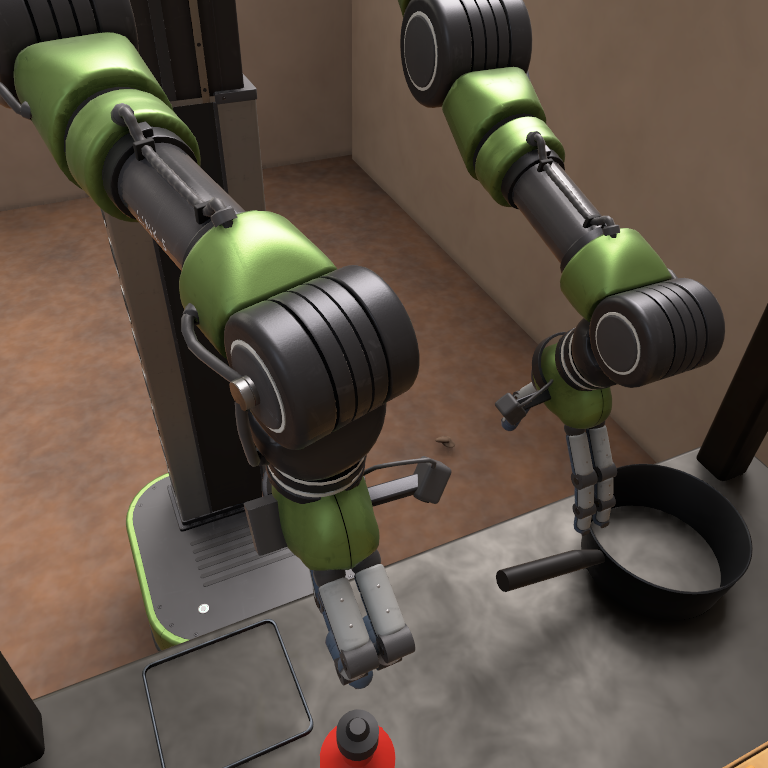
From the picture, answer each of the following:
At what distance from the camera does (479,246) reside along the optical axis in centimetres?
269.0

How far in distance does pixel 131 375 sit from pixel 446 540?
117.6 centimetres

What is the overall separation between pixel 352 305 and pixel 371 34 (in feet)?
10.199

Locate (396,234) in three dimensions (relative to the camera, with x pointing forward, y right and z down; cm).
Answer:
(305.6, 5.4, -64.7)

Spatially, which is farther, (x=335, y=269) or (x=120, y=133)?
(x=120, y=133)

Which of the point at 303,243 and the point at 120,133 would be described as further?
the point at 120,133

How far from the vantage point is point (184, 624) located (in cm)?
137.1

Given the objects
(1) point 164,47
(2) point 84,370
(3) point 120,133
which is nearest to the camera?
(3) point 120,133

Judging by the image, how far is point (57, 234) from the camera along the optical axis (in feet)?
9.770

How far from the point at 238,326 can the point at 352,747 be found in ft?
1.157

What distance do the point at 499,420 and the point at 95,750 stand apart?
5.509ft

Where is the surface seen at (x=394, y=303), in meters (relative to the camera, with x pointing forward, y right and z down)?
(0.334, 0.005, -0.038)

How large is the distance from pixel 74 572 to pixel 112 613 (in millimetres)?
167

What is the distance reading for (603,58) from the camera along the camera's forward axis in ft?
6.085

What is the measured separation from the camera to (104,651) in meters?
1.594

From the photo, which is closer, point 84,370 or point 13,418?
point 13,418

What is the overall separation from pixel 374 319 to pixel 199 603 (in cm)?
123.0

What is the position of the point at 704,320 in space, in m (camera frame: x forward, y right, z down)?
(0.518, 0.235, -0.047)

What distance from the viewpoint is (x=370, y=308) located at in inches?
12.93

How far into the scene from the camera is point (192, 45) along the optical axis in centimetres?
96.2

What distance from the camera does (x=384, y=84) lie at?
10.078ft

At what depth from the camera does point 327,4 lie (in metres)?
3.166

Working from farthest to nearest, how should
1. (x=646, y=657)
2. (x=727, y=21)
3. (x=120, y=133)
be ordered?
(x=727, y=21)
(x=646, y=657)
(x=120, y=133)
